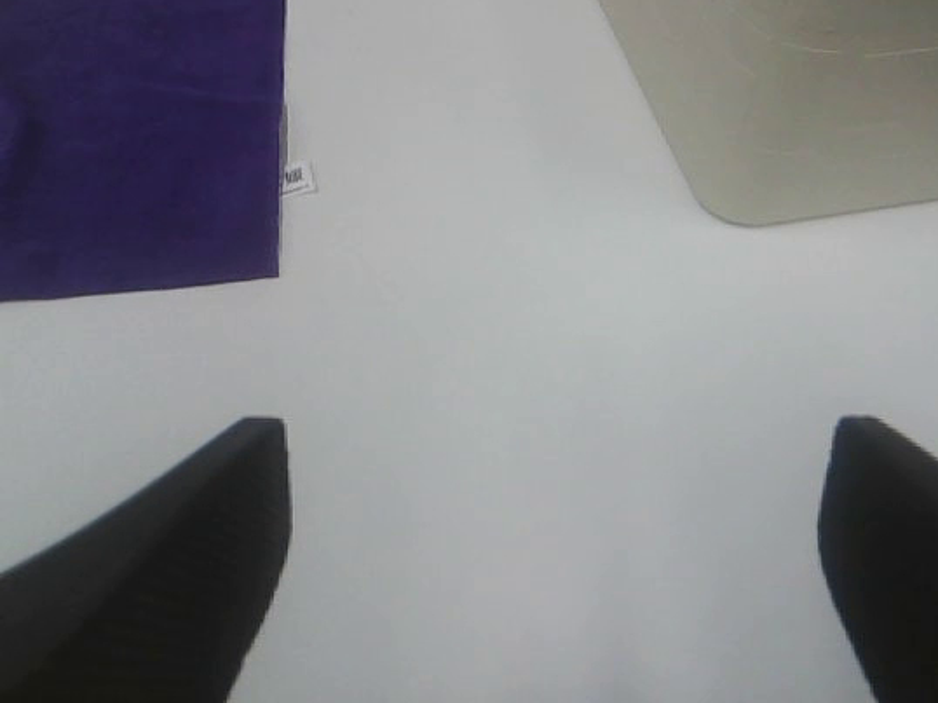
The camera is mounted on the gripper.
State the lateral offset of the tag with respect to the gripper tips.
5.3 inches to the left

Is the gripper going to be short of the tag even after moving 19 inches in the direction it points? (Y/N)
N

